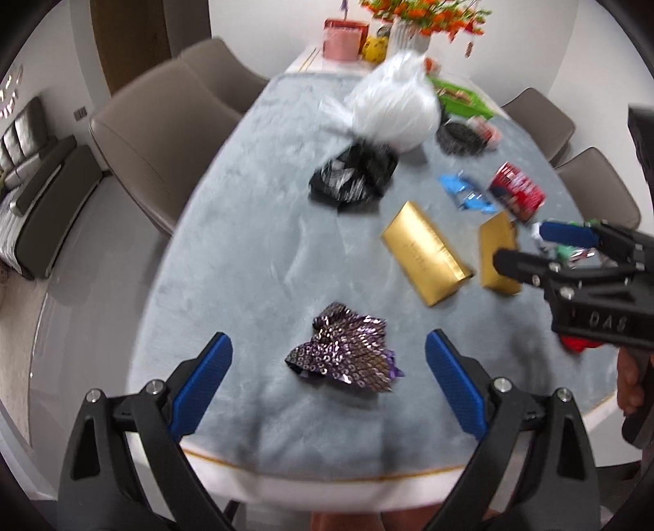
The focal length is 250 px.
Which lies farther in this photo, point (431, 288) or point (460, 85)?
point (460, 85)

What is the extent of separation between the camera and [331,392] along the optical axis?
0.640 feet

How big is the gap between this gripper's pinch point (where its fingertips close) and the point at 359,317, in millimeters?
85

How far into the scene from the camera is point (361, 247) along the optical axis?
0.270 metres

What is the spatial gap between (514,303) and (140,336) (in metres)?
0.428

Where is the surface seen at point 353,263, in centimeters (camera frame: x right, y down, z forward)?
(2.6, -0.3, 26.0)

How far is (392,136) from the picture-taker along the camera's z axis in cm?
31.3

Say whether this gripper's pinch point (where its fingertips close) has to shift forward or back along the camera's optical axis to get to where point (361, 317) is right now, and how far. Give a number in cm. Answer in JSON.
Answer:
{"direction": "forward", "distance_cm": 8.2}

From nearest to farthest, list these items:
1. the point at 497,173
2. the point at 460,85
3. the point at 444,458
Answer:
the point at 444,458 < the point at 497,173 < the point at 460,85

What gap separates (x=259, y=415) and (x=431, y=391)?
154 millimetres

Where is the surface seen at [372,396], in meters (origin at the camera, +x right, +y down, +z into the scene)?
(0.038, 0.113, 0.195)

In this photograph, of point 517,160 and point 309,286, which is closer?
point 309,286

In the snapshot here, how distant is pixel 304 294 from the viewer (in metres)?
0.239

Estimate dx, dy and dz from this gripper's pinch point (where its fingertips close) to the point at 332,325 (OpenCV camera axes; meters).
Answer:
(0.003, 0.010, 0.054)

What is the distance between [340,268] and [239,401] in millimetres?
161

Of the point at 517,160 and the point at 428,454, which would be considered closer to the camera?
the point at 428,454

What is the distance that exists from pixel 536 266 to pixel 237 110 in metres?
1.086

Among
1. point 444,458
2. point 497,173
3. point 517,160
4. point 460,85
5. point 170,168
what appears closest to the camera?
point 444,458

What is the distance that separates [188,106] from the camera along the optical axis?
20.16 inches

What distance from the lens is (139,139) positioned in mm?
404

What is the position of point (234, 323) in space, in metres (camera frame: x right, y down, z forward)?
(-0.088, 0.054, 0.219)

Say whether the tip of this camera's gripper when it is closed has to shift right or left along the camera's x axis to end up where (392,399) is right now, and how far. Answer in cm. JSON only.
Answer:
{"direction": "right", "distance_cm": 5.6}

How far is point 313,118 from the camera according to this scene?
407 mm

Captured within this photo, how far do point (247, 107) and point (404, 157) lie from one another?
86.4 cm

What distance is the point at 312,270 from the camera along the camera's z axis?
0.827ft

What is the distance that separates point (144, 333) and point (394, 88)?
413mm

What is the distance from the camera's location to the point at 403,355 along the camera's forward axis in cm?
21.4
